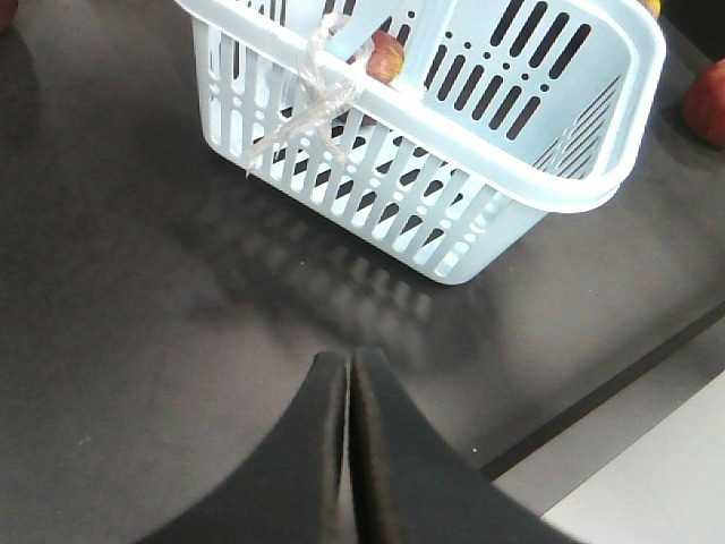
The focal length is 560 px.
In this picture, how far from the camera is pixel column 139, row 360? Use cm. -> 32.3 centimeters
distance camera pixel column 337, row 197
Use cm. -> 39.1 centimeters
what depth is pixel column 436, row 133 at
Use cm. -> 26.2 centimeters
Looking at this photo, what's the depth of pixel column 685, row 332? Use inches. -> 16.5 inches
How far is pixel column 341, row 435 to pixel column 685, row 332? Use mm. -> 416 millimeters
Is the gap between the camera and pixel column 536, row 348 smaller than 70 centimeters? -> yes
